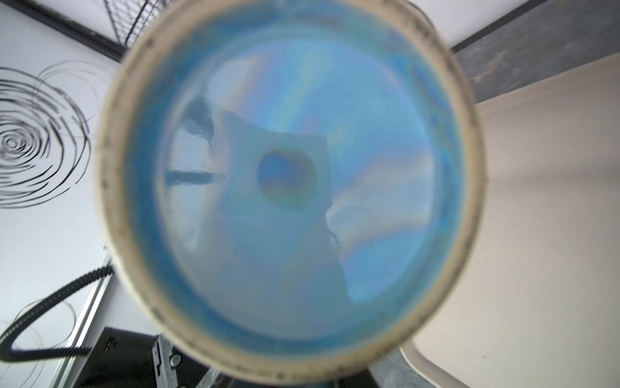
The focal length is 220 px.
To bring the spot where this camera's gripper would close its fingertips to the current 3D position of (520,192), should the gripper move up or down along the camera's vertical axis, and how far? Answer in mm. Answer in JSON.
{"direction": "up", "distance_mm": 51}

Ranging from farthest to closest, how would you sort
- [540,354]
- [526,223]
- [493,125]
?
[493,125], [526,223], [540,354]

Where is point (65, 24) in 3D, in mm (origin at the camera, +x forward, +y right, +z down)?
(575, -633, -420)

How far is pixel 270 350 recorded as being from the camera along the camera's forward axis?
74 millimetres

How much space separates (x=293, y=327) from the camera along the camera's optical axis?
7.7 centimetres

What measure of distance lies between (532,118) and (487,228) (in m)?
0.104

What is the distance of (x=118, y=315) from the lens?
0.590 metres

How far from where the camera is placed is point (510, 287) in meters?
0.177

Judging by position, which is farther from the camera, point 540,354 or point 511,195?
point 511,195

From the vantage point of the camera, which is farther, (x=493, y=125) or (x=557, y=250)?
(x=493, y=125)

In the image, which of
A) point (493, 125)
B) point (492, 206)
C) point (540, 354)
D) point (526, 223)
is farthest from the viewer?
point (493, 125)

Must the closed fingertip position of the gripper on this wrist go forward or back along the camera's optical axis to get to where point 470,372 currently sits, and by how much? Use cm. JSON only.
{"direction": "forward", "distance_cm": 8.7}

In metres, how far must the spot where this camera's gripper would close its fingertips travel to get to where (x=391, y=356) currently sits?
0.217

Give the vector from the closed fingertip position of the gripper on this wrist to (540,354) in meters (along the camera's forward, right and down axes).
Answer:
(0.059, 0.170, 0.057)

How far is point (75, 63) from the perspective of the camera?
59.3 cm

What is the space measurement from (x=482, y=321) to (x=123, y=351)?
34.2cm

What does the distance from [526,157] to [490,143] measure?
0.035 meters

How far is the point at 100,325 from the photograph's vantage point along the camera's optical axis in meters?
0.573

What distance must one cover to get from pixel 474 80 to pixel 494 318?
0.252 metres

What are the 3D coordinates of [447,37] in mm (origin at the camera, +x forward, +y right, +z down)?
(335, 225, -225)

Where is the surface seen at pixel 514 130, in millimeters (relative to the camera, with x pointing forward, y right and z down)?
(211, 207, -57)

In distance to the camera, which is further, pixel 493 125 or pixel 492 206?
pixel 493 125

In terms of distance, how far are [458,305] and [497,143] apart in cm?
15.7

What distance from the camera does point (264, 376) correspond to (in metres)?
0.063

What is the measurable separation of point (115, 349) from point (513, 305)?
0.366m

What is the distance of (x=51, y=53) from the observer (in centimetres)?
57.3

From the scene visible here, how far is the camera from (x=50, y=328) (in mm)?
539
